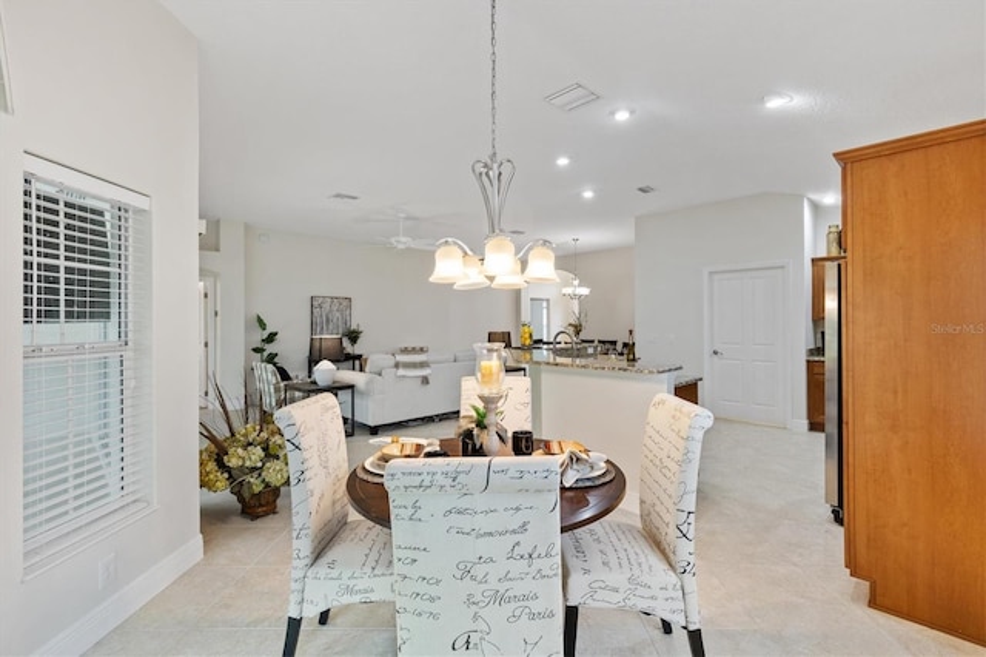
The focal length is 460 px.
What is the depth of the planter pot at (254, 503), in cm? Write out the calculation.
Edges: (234, 493), (280, 490)
Real size ≈ 30.3 cm
Apparent size = √((280 − 234)² + (493 − 490)²) = 46 px
Distance from the camera = focal length × real size ÷ apparent size = 460 × 30.3 ÷ 46 = 303.0 cm
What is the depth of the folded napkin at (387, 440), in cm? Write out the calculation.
Edges: (367, 441), (440, 444)
Real size ≈ 33.5 cm
Apparent size = √((440 − 367)² + (444 − 441)²) = 73 px
Distance from the camera = focal length × real size ÷ apparent size = 460 × 33.5 ÷ 73 = 211.1 cm
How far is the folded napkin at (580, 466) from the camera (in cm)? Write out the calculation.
Edges: (560, 468), (607, 468)
Real size ≈ 17.8 cm
Apparent size = 607 − 560 = 47 px
Distance from the camera = focal length × real size ÷ apparent size = 460 × 17.8 ÷ 47 = 174.2 cm
